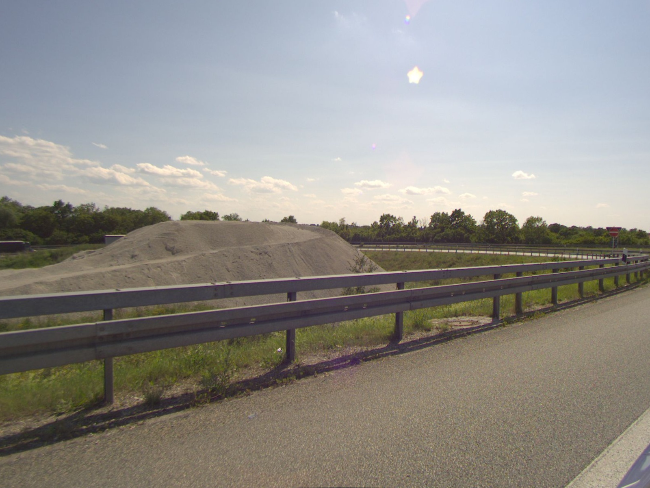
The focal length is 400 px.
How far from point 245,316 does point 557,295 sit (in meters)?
27.2

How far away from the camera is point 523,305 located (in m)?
8.90

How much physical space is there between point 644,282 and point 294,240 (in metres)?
43.2

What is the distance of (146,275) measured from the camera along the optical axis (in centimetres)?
3528

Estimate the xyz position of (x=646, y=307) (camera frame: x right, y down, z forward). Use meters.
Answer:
(7.15, 1.36, 8.66)

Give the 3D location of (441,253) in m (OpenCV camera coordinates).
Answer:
(23.04, 1.77, 78.86)

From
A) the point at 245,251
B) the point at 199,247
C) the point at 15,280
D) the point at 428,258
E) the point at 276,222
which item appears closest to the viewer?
the point at 15,280

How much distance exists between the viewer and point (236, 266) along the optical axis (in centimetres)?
4041

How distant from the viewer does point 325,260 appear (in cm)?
4656

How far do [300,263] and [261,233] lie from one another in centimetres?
1191

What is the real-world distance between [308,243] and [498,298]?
4040cm

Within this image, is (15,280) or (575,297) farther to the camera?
(15,280)

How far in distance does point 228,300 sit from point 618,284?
29.2 metres

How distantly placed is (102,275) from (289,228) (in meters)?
31.9

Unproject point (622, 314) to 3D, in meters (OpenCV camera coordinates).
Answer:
(5.98, 1.37, 7.86)

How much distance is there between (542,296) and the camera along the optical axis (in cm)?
1051

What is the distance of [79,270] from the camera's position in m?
38.7

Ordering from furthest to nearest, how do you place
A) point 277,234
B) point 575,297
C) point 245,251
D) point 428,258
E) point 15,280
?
point 428,258
point 277,234
point 245,251
point 15,280
point 575,297

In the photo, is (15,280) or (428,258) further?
(428,258)

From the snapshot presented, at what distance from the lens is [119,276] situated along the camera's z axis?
3405cm

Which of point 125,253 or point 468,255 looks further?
point 468,255

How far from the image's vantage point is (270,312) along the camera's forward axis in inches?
1433

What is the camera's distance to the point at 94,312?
99.3 ft
